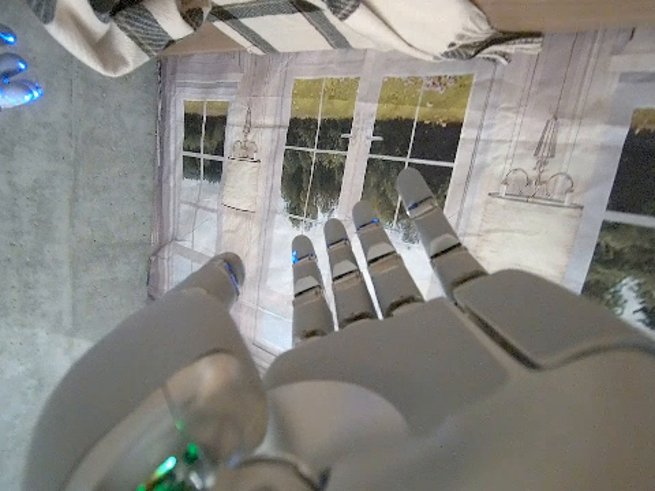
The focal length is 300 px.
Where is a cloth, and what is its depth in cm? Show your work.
Pixel: (116, 33)
Edge pixels: (56, 38), (539, 38)
Apparent size = 539 − 56 = 483 px
Actual size ≈ 57.8 cm
Distance = focal length × actual size ÷ apparent size = 300 × 57.8 ÷ 483 = 35.9 cm
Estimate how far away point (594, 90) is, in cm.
39.0
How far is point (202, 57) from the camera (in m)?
0.761
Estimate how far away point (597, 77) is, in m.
0.388
